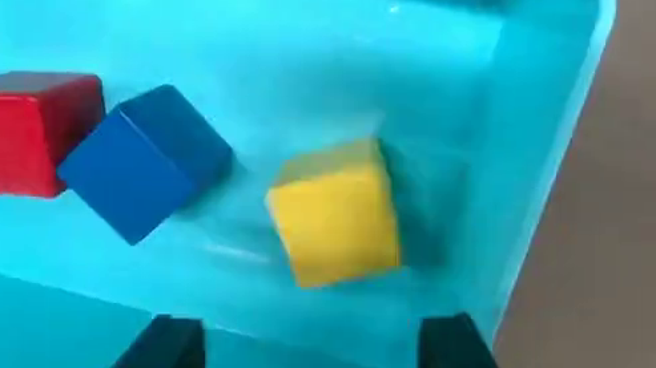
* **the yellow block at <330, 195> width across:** 4.9 centimeters.
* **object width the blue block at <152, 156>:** 6.7 centimeters.
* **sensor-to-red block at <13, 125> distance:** 22.0 centimeters.
